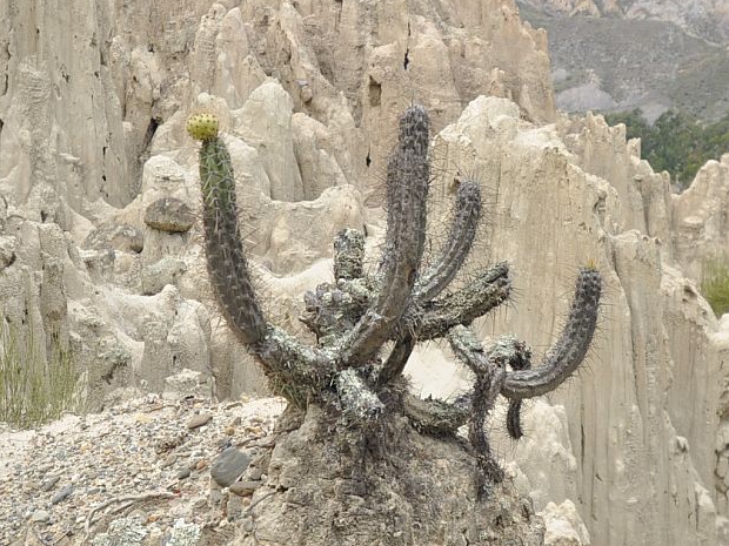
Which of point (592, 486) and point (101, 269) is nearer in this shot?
point (592, 486)

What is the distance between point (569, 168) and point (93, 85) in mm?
12023

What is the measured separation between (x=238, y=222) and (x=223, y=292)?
0.19 meters

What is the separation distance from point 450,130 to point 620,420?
3.48m

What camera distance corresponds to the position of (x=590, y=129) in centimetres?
1996

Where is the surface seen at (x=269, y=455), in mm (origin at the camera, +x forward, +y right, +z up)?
(2671, -281, -543)

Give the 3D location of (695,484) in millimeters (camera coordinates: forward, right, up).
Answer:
(9203, 3491, -2216)

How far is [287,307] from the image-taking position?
7.19 metres

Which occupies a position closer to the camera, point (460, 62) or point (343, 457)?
point (343, 457)

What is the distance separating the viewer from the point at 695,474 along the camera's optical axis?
926cm

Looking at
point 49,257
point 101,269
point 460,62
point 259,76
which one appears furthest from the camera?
point 460,62

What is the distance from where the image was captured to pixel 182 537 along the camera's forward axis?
8.41 ft

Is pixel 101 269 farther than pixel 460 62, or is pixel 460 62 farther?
pixel 460 62

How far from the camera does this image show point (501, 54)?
2490cm

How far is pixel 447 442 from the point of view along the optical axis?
283cm

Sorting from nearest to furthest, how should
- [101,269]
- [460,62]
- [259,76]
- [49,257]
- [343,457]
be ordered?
[343,457] → [49,257] → [101,269] → [259,76] → [460,62]

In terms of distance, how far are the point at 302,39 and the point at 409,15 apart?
129 inches

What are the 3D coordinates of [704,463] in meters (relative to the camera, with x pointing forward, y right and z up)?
(9.75, 3.81, -2.12)

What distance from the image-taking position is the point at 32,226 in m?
7.73

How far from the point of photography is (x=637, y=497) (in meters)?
8.64

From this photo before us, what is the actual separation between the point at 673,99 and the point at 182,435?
77341 mm

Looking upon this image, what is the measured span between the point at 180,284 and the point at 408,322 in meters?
8.16

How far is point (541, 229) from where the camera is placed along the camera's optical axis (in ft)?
28.2
